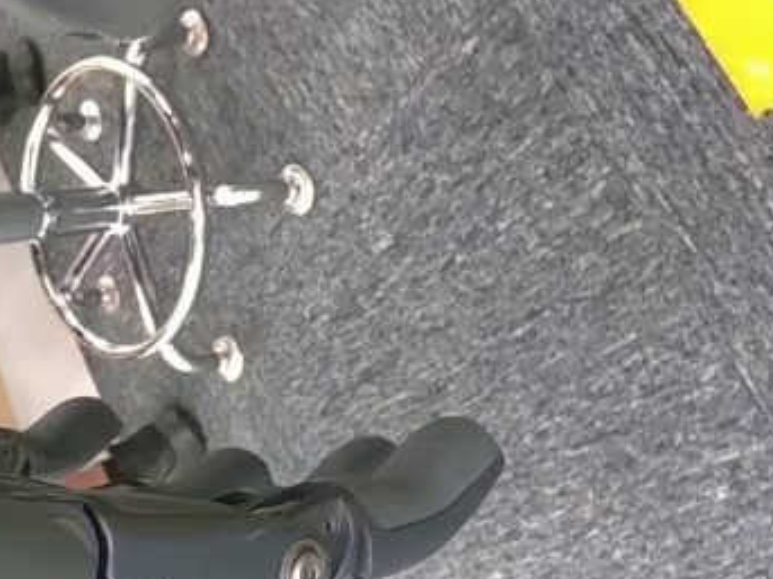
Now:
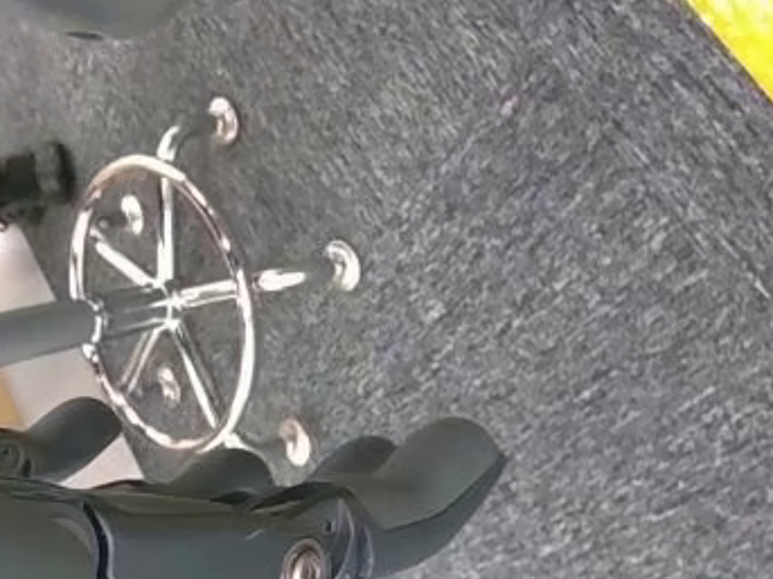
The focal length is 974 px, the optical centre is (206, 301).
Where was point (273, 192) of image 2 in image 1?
[237, 112]
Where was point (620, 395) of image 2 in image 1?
[550, 335]
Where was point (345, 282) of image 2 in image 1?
[299, 206]
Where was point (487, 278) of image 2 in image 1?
[436, 212]
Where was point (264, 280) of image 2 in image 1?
[219, 195]
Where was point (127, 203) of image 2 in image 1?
[87, 107]
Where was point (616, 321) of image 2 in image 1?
[552, 263]
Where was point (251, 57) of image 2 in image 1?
out of view
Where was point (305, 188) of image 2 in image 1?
[268, 110]
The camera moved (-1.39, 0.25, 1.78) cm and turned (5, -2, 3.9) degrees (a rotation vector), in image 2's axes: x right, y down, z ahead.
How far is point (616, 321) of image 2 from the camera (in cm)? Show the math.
In image 1: (552, 263)
Lens distortion: small
With the camera's turn undone = (552, 263) rotated by (-5, 2, -3.9) degrees = (590, 323)
Disparity in x = 590 - 616 = -26 px
Pixels from centre = 590 - 206 = 384 px
Depth = (focal length · move right - pixels from centre · move ahead) / disparity = (974 · (-1.39) - 384 · 1.78) / (-26) = (-1353.86 - 683.52) / (-26) = -2037.38 / (-26) = 78.4 cm
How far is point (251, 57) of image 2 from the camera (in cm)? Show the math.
In image 1: out of view, so can't triangulate
Depth by eye ≈ 104.5 cm
